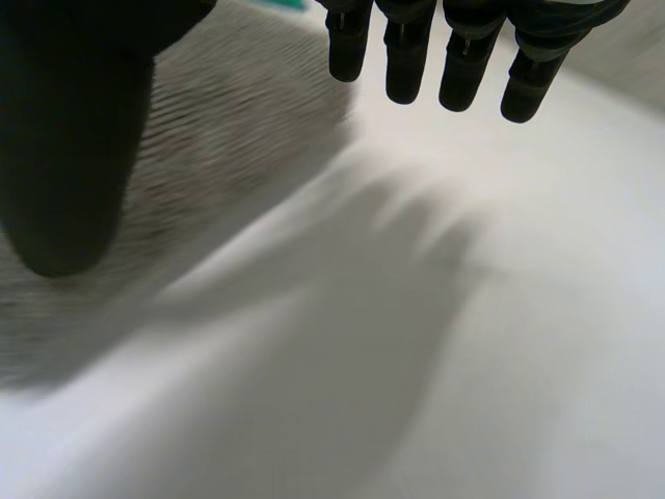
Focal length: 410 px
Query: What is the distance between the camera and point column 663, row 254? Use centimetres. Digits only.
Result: 25.3
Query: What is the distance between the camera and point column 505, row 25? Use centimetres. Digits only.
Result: 58.4
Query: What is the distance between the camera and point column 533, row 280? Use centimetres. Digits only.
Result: 20.2
